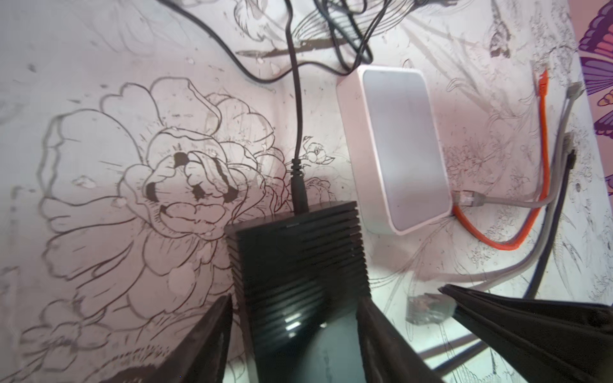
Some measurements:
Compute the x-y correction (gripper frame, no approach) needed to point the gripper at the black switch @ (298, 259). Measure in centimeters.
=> right: 0.3, up: 2.2
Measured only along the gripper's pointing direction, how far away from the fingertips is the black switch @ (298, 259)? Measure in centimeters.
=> 0.7
